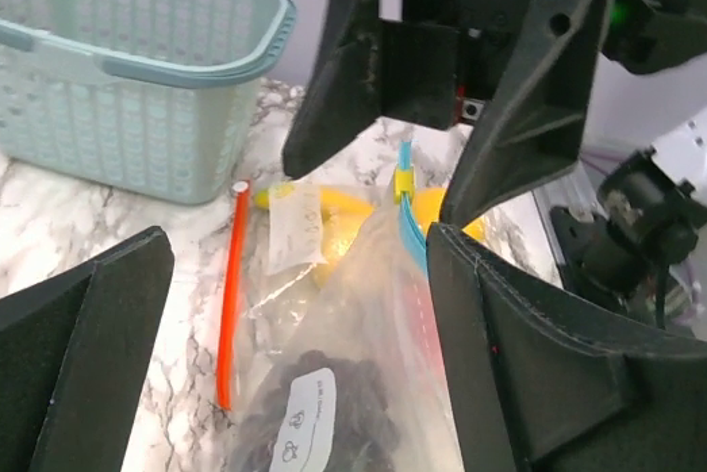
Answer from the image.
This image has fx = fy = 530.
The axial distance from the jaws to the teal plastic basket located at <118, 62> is 237 millimetres.
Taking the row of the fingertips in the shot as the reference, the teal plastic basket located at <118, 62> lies above it.
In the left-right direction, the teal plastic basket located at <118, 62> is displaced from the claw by 145 millimetres to the left.
